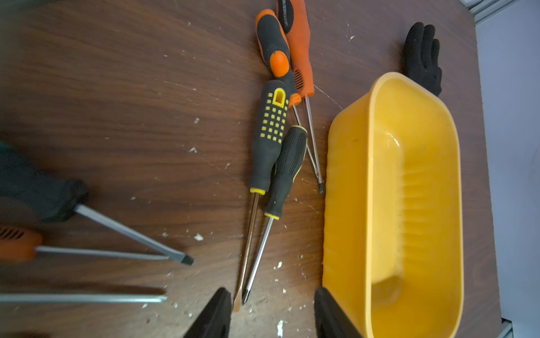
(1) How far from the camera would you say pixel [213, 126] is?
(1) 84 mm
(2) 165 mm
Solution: (2) 165 mm
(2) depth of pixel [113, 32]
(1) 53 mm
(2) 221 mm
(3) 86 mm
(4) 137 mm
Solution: (4) 137 mm
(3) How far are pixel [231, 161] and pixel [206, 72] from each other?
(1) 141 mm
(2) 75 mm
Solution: (2) 75 mm
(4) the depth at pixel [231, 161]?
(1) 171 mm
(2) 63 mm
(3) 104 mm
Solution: (1) 171 mm
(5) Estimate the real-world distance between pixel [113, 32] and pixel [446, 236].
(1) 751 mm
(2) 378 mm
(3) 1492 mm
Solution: (2) 378 mm
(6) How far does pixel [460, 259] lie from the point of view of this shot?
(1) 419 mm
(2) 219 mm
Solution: (2) 219 mm
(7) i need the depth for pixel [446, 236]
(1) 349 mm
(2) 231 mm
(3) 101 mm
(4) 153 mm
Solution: (2) 231 mm
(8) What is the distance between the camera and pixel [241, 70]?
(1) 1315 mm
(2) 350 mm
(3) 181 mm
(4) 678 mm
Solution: (3) 181 mm
